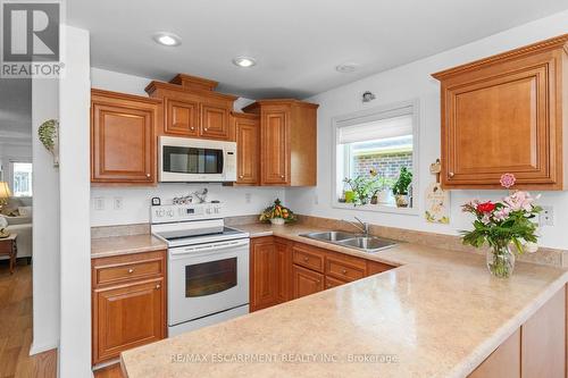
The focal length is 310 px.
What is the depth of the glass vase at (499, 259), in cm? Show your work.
Edges: (500, 246), (500, 277)
True size ≈ 16.7 cm
Apparent size = 277 − 246 = 31 px
Distance = focal length × true size / apparent size = 310 × 16.7 / 31 = 167.0 cm
